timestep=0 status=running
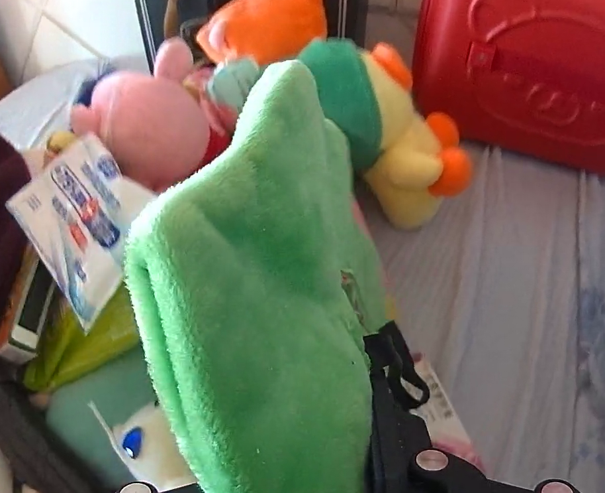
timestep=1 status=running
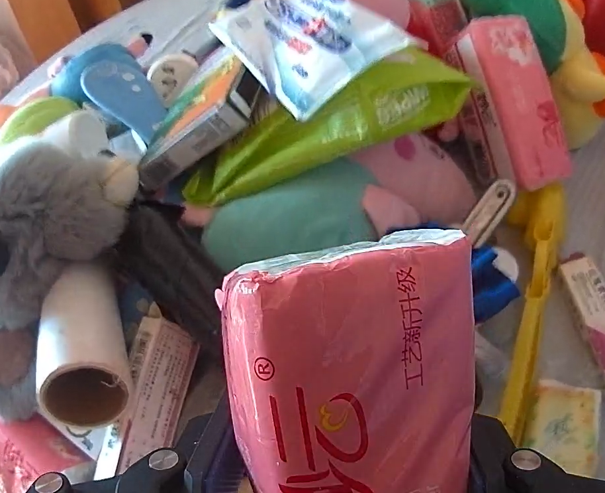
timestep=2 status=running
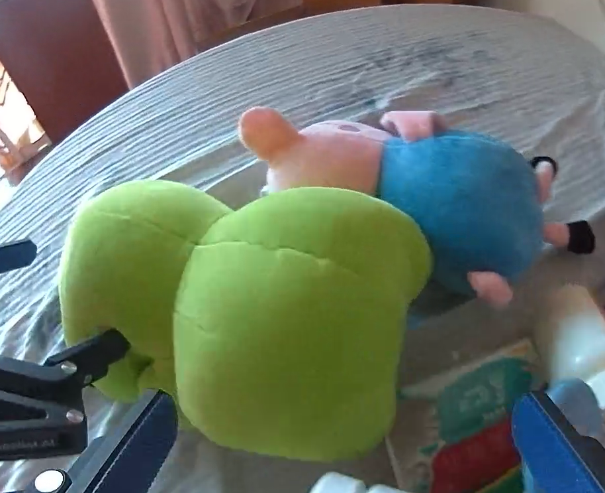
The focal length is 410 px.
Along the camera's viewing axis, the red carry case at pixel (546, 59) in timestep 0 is 12.5 inches out.
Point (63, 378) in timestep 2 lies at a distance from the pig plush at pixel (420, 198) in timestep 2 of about 7.3 inches.
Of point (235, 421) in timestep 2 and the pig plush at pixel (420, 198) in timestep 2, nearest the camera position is point (235, 421) in timestep 2.
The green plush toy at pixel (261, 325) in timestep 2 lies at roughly 5.6 inches from the camera.
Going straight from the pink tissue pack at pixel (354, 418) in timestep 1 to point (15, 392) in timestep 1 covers 7.9 inches.
